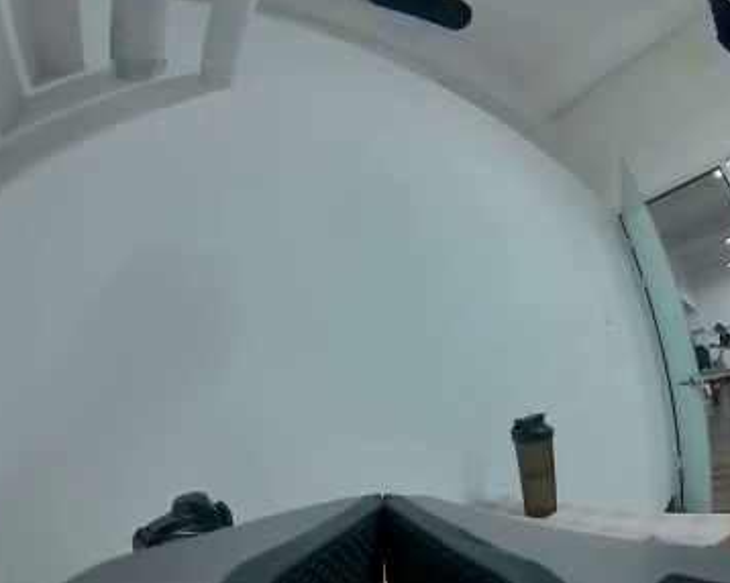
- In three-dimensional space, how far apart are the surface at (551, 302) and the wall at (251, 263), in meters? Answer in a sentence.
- Going straight from the surface at (551, 302) to the wall at (251, 263) covers 1.086 m.
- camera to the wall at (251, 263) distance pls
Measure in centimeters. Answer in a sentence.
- The wall at (251, 263) has a depth from the camera of 61.3 cm.
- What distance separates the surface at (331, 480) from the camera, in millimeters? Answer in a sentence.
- From the lens, the surface at (331, 480) is about 512 mm away.
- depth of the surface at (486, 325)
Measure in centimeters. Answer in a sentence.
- In camera coordinates, the surface at (486, 325) has a depth of 85.9 cm.
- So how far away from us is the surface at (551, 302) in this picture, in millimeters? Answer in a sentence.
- Seen from the camera, the surface at (551, 302) lies at a depth of 1098 mm.
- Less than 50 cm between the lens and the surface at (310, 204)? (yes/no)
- no
